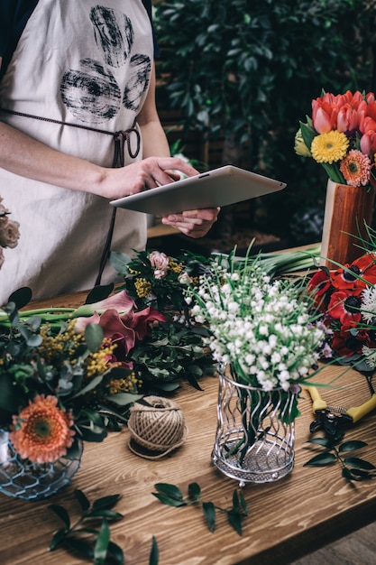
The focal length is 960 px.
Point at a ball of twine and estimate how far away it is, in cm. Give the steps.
Location: (156, 427)
Opposite edges: (144, 457), (167, 398)
Apparent size = sqrt((167 - 144)^2 + (457 - 398)^2) = 63 px
Physical size ≈ 7.9 cm
Depth = focal length * physical size / apparent size = 960 * 7.9 / 63 = 120.4 cm
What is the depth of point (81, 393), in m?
1.06
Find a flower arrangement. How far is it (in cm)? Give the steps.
Location: (259, 325)
Opposite edges: (206, 276), (307, 377)
Apparent size = sqrt((307 - 206)^2 + (377 - 276)^2) = 143 px
Physical size ≈ 16.6 cm
Depth = focal length * physical size / apparent size = 960 * 16.6 / 143 = 111.4 cm
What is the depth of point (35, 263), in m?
1.77
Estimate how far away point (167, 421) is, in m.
1.20
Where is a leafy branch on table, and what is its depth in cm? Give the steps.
Location: (92, 532)
Opposite edges: (49, 507), (158, 561)
Apparent size = sqrt((158 - 49)^2 + (561 - 507)^2) = 122 px
Physical size ≈ 13.5 cm
Depth = focal length * physical size / apparent size = 960 * 13.5 / 122 = 106.2 cm
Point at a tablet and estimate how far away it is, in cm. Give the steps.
Location: (202, 192)
Opposite edges: (110, 203), (285, 183)
Apparent size = sqrt((285 - 110)^2 + (203 - 183)^2) = 176 px
Physical size ≈ 26.4 cm
Depth = focal length * physical size / apparent size = 960 * 26.4 / 176 = 144.0 cm
